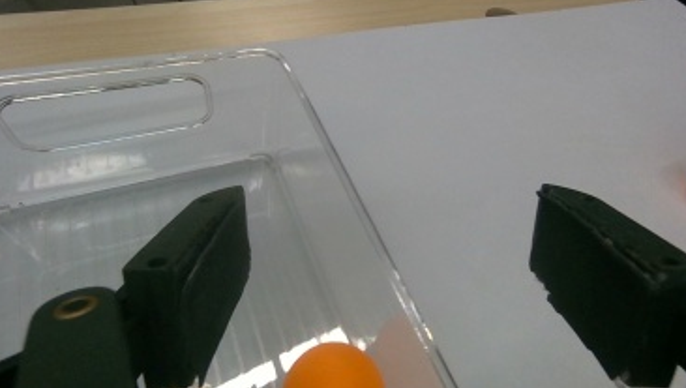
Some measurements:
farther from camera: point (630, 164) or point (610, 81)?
Point (610, 81)
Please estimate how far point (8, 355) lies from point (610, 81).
46.7cm
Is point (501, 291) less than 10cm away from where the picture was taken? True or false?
False
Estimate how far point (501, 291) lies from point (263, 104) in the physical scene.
17.0cm
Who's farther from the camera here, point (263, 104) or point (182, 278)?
Point (263, 104)
